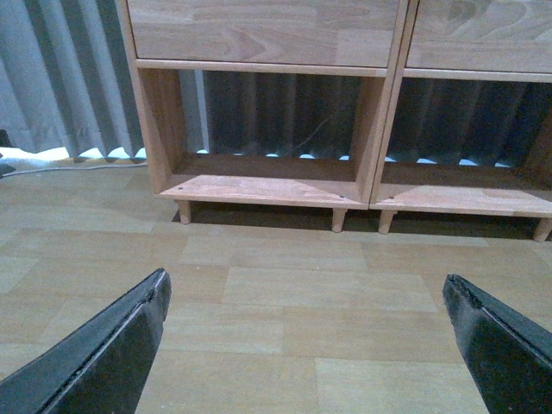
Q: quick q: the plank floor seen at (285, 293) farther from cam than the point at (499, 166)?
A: No.
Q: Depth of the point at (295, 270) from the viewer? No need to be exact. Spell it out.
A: Nine hundred millimetres.
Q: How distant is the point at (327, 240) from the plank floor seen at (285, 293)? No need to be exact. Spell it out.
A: Two hundred fifty-three millimetres.
